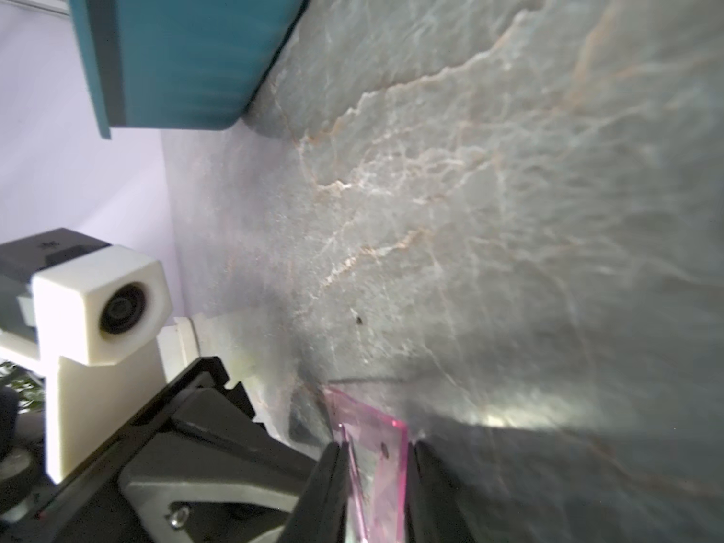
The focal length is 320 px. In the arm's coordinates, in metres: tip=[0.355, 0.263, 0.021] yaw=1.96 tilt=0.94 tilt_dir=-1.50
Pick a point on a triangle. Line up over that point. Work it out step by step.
Triangle: at (379, 477)
Spot straight below the gripper: (404, 446)
Offset right in the image ≈ -0.014 m
Offset up in the image ≈ -0.020 m
Image right, in the arm's axes = (cos(yaw), sin(yaw)) = (cos(1.96), sin(1.96)) = (-0.379, 0.925)
Image up, in the arm's axes = (-sin(yaw), cos(yaw)) = (-0.925, -0.379)
Move = offset right × image right + offset up × image up = -0.014 × (-0.379, 0.925) + (-0.020) × (-0.925, -0.379) = (0.024, -0.005) m
New position = tip + move = (0.355, 0.263) + (0.024, -0.005) = (0.379, 0.258) m
Length of the move = √(0.024² + (-0.005)²) = 0.025 m
Lined up before moving (within 0.02 m)? 0.025 ≥ 0.02, so no
